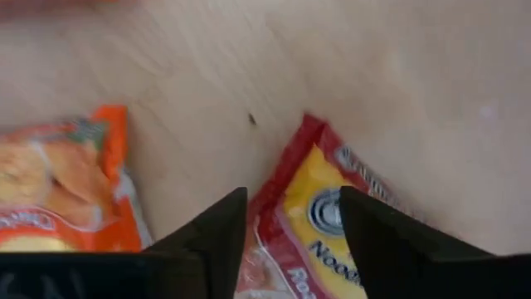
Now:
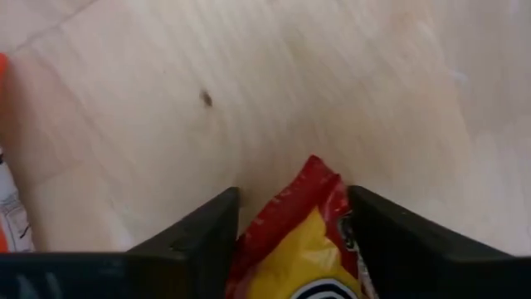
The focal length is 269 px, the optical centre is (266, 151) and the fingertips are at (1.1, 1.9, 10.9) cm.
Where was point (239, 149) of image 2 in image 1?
[275, 148]
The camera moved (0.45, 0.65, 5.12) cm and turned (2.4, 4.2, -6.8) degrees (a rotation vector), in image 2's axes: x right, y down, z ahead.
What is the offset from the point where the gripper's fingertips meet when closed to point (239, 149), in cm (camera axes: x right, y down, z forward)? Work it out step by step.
Same point in image 1: (275, 148)
Lens distortion: small
Corrected for the turn = (275, 148) rotated by (-2.4, -4.2, 6.8) degrees = (255, 159)
Disparity in x = 255 - 239 = 16 px
Pixels from centre = 255 - 266 = -11 px
Depth = (focal length · move right - pixels from centre · move ahead) / disparity = (269 · 0.45 - (-11) · 5.12) / 16 = (121.05 - (-56.32)) / 16 = 177.37 / 16 = 11.1 cm
Right of the camera = (x - centre x) · depth / focal length = (239 - 266) · 11.1 / 269 = -1.1 cm
Down from the camera = (y - centre y) · depth / focal length = (149 - 151) · 11.1 / 269 = -0.1 cm
From the fingertips = (right, down, depth) - fingertips = (-1.1, -0.1, 11.1) - (1.1, 1.9, 10.9) = (-2.2, -2.0, 0.2) cm
Between the fingers? maybe
